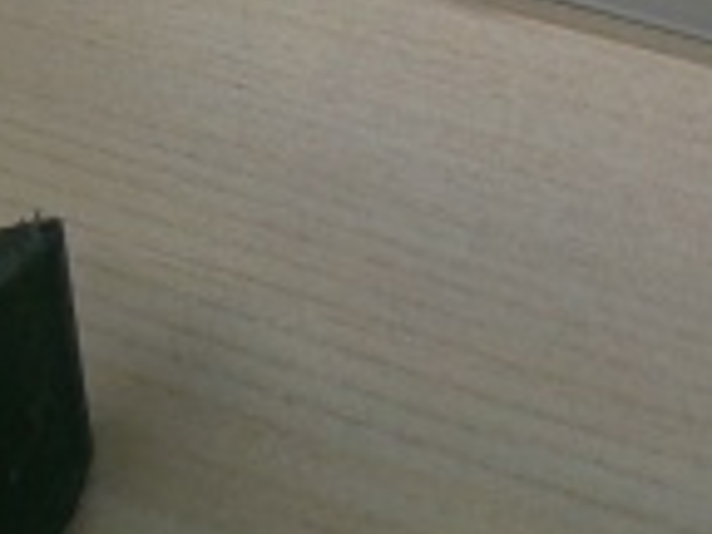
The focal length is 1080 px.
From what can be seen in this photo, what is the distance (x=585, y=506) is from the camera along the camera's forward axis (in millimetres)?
94

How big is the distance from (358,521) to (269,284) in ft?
0.08

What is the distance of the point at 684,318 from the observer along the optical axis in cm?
9.9

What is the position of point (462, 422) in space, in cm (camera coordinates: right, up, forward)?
(1.0, -1.4, 9.9)

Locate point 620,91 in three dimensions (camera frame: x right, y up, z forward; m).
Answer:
(0.028, 0.018, 0.110)

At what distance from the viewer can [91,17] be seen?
4.79 inches

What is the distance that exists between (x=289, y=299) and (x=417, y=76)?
1.09 inches

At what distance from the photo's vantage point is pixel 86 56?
0.12 m

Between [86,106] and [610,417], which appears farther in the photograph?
[86,106]

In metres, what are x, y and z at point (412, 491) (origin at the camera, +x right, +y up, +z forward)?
(0.005, -0.020, 0.097)

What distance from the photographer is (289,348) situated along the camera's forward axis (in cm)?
10.4

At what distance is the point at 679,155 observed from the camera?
0.11 meters

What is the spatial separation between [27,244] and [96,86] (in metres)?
0.04

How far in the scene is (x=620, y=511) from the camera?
0.09 meters

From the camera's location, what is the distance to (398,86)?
0.11m

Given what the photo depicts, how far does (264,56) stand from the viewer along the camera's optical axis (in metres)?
0.12

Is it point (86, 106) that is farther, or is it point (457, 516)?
point (86, 106)

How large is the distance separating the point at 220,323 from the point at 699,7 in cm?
5.8
